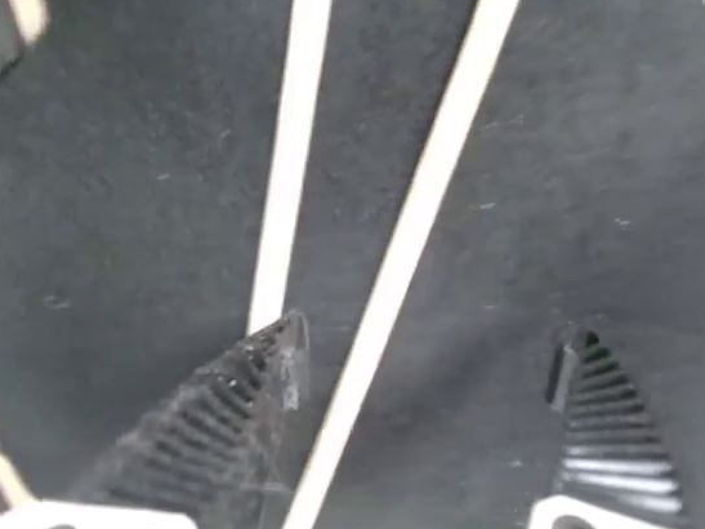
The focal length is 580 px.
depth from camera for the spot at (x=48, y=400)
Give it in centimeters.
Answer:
~15.2 centimetres
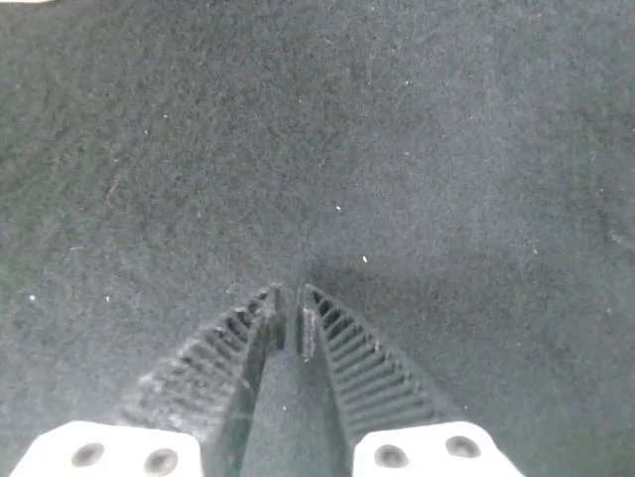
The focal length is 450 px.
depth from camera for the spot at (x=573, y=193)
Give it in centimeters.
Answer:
~14.0 centimetres
